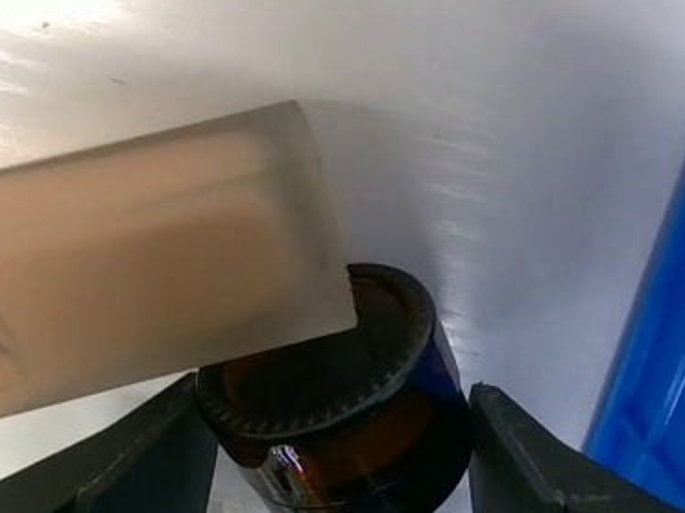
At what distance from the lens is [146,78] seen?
0.421 feet

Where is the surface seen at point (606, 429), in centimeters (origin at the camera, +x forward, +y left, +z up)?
(17.8, -6.7, -4.4)

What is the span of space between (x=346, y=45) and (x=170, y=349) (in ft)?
0.200

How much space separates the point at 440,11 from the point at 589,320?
7.9 centimetres

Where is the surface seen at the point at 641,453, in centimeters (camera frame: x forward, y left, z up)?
(16.5, -7.1, -4.6)

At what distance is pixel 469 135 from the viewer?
14.2 centimetres

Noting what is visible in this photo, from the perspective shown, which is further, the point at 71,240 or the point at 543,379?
the point at 543,379

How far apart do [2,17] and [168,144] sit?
1.26 inches

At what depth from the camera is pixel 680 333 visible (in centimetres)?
15.4

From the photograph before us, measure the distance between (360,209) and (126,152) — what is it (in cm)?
4.5

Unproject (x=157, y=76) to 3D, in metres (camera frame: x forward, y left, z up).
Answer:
(0.128, 0.032, 0.031)

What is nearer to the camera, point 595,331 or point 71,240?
point 71,240

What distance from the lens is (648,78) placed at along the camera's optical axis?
0.466ft

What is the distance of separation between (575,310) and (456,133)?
53 mm

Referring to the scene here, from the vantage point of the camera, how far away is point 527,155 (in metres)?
0.146

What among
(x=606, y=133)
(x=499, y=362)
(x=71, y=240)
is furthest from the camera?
(x=499, y=362)

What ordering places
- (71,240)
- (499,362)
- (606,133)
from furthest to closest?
1. (499,362)
2. (606,133)
3. (71,240)

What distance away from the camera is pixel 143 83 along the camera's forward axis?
0.422 feet

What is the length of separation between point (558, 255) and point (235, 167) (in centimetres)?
7.8

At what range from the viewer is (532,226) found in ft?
0.503

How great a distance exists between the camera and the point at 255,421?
0.396 feet

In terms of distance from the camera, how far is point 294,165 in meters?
0.116

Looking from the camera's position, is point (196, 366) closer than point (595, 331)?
Yes
